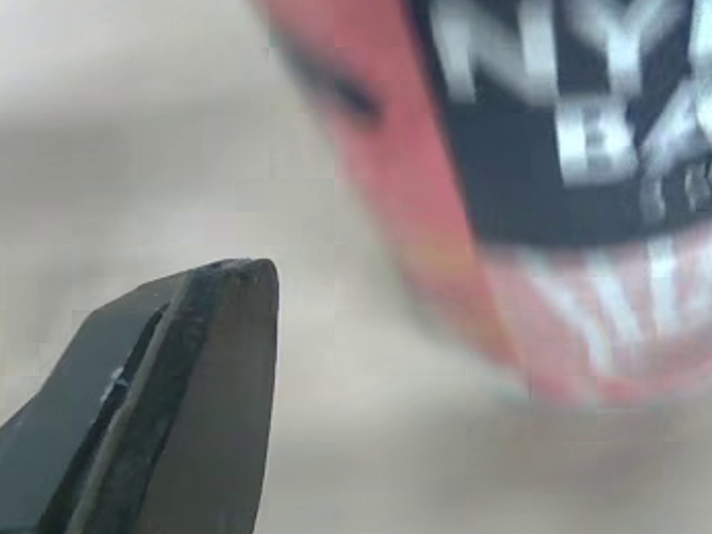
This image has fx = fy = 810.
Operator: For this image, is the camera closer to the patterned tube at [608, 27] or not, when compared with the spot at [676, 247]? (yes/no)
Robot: Yes
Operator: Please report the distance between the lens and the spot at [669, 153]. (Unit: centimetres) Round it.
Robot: 7 centimetres or so.
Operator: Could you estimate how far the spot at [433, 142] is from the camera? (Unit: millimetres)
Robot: Roughly 70 millimetres.
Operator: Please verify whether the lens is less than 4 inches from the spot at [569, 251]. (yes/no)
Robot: Yes
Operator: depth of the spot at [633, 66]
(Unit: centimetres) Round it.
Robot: That's 6 centimetres.
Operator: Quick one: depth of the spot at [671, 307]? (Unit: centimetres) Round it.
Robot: I'd say 9 centimetres.
